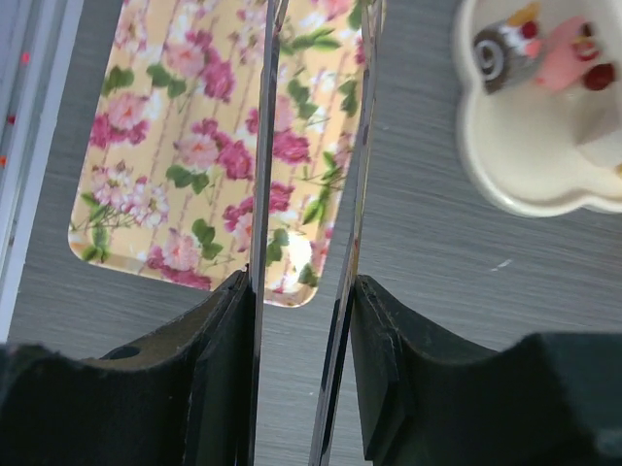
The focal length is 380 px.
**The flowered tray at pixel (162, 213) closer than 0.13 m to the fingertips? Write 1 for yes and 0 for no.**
0

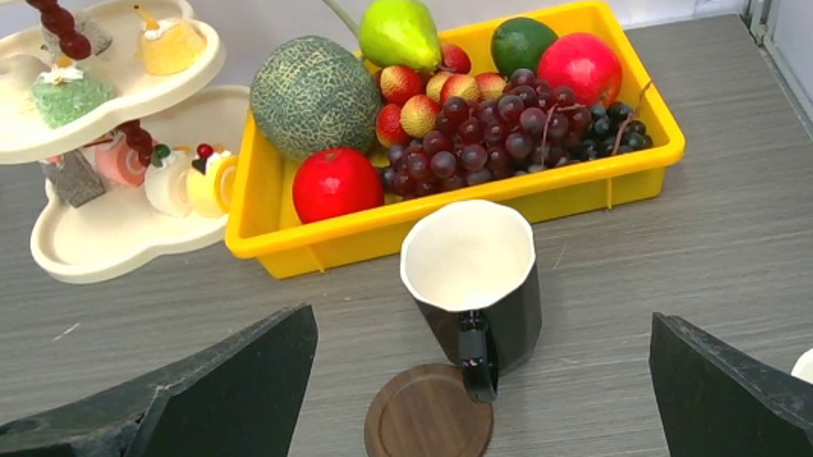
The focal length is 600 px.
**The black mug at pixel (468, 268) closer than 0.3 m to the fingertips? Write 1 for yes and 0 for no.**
1

